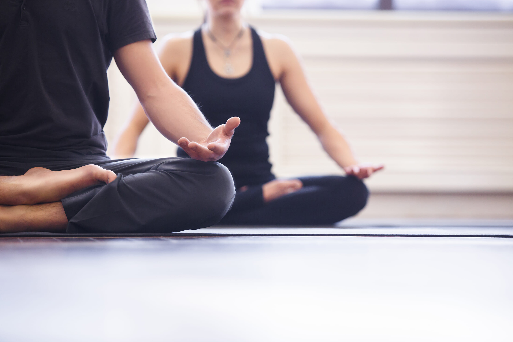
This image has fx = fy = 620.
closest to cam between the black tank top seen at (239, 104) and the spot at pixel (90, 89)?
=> the spot at pixel (90, 89)
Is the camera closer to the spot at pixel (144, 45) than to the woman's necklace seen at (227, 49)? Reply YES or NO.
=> YES
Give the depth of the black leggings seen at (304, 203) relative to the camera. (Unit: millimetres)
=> 1843 millimetres
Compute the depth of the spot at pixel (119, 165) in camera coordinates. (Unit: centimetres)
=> 143.6 centimetres
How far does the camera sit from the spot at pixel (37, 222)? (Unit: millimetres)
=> 1353 millimetres
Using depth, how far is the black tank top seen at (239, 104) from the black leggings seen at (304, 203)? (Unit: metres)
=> 0.356 metres
